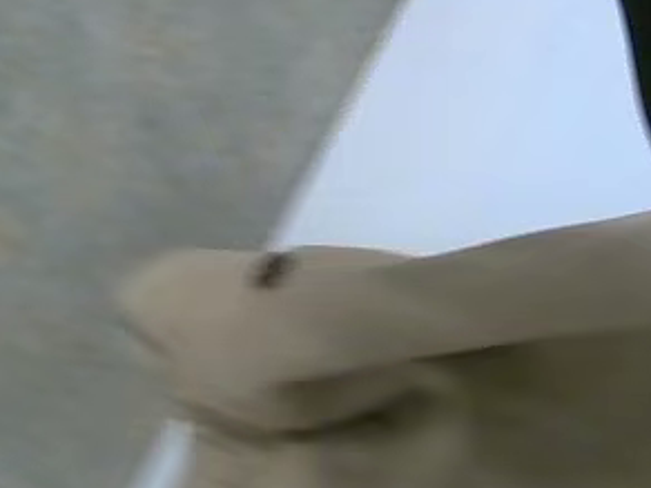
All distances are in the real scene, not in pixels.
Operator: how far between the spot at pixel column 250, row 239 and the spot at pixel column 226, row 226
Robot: Approx. 0.018 m.
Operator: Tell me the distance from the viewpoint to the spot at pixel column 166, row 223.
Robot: Approx. 0.509 m.
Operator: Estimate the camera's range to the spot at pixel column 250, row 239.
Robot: Approx. 0.536 m.
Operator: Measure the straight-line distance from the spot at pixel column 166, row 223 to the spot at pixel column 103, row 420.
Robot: Approx. 0.119 m.
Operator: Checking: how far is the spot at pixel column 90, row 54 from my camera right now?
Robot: Approx. 0.475 m.
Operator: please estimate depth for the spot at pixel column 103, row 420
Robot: Approx. 0.509 m.
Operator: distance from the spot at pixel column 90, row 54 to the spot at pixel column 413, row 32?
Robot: Approx. 0.181 m.
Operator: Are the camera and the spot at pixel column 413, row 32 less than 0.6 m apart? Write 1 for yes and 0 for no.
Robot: 1
